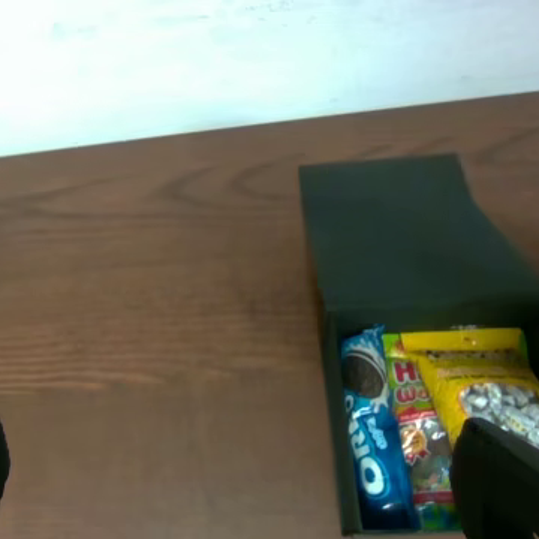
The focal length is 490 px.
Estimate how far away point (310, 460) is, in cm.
45.5
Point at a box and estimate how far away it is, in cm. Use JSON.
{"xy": [419, 267], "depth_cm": 47.6}
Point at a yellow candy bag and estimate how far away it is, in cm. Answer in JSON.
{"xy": [479, 379], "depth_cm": 42.0}
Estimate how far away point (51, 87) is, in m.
0.645
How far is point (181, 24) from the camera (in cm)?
58.3
